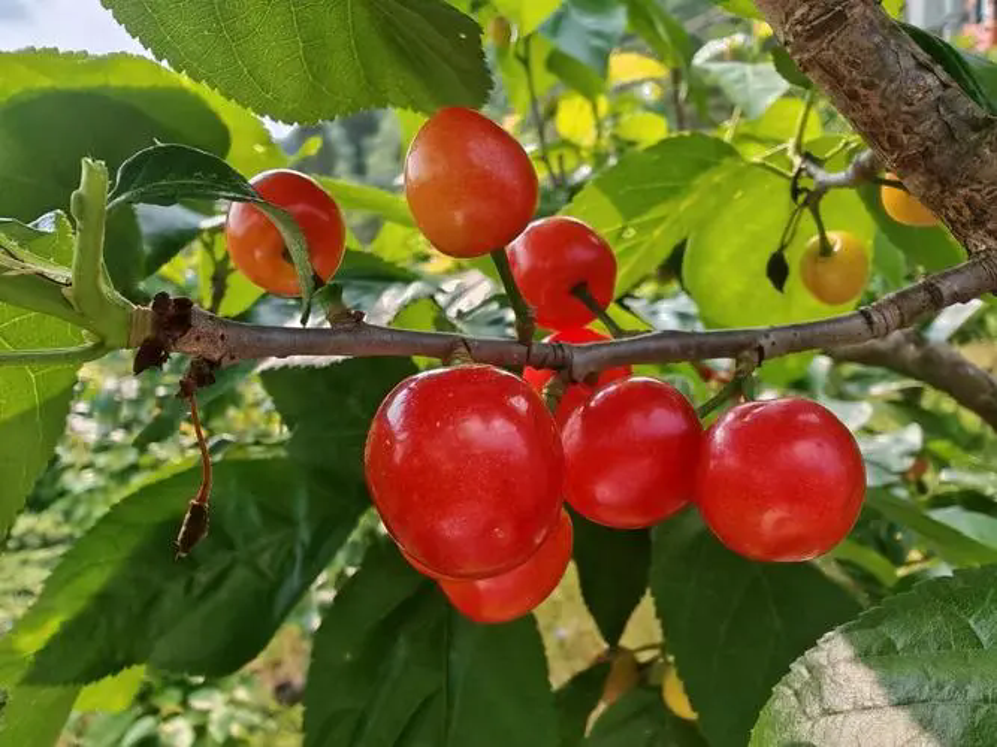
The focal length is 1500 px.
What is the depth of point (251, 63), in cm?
19.7
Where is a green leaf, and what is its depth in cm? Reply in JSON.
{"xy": [205, 184], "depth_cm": 16.5}
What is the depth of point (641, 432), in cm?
18.4
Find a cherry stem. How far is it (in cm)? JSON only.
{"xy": [204, 454], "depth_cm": 17.3}
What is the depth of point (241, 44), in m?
0.19
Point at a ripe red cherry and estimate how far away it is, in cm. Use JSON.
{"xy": [465, 469], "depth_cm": 16.2}
